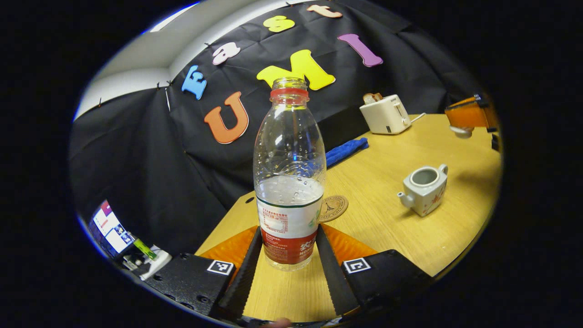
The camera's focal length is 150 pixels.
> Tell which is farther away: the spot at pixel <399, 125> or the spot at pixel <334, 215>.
spot at pixel <399, 125>
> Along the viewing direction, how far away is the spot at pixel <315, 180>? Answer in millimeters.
103
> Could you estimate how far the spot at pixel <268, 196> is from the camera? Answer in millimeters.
101
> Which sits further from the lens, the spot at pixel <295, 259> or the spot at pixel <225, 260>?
spot at pixel <295, 259>
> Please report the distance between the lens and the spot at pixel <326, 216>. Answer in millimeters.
257
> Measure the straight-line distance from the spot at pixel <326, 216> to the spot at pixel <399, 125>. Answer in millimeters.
442
